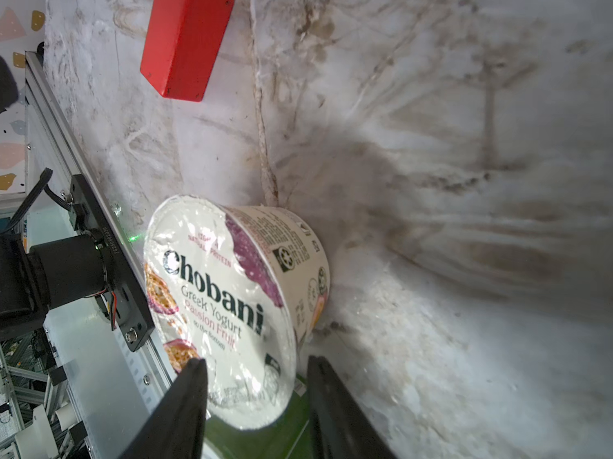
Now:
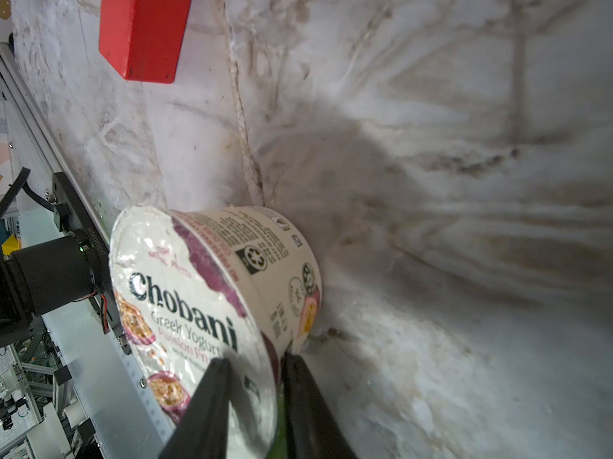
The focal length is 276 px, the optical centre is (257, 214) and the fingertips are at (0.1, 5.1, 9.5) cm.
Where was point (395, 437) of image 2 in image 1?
[387, 421]
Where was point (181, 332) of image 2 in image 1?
[207, 309]
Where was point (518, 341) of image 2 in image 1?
[491, 330]
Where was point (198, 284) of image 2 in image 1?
[236, 273]
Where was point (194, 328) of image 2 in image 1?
[219, 308]
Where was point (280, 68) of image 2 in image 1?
[299, 96]
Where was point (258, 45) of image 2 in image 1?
[281, 76]
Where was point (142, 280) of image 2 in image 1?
[176, 258]
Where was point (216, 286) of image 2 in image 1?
[255, 277]
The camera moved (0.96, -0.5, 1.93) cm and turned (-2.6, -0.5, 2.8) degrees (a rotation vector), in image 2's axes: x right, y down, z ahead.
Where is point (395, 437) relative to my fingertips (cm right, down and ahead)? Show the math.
In image 1: (387, 421)
Lens distortion: small
With the camera's turn undone = (387, 421) rotated by (2.6, 0.5, -2.8) degrees = (395, 397)
Shift in y = 397 - 437 = -40 px
Pixels from centre = 397 - 214 = 183 px
Depth = (focal length * move down - pixels from centre * move ahead) / shift = (276 * (-0.5) - 183 * 1.93) / (-40) = (-138 - 353.19) / (-40) = -491.19 / (-40) = 12.3 cm
Right of the camera: about 6.2 cm
Down from the camera: about 9.3 cm
From the fingertips = (right, down, depth) - fingertips = (6.2, 9.3, 12.3) - (0.1, 5.1, 9.5) = (6.1, 4.2, 2.8) cm
Is that point where the fingertips would close? no
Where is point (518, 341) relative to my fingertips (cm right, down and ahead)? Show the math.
In image 1: (491, 330)
Lens distortion: small
With the camera's turn undone = (491, 330) rotated by (2.6, 0.5, -2.8) degrees = (496, 305)
Shift in y = 305 - 341 = -36 px
Pixels from centre = 305 - 214 = 91 px
Depth = (focal length * move down - pixels from centre * move ahead) / shift = (276 * (-0.5) - 91 * 1.93) / (-36) = (-138 - 175.63) / (-36) = -313.63 / (-36) = 8.7 cm
Right of the camera: about 8.3 cm
Down from the camera: about 3.8 cm
From the fingertips = (right, down, depth) - fingertips = (8.3, 3.8, 8.7) - (0.1, 5.1, 9.5) = (8.2, -1.3, -0.8) cm
Is that point where the fingertips would close? no
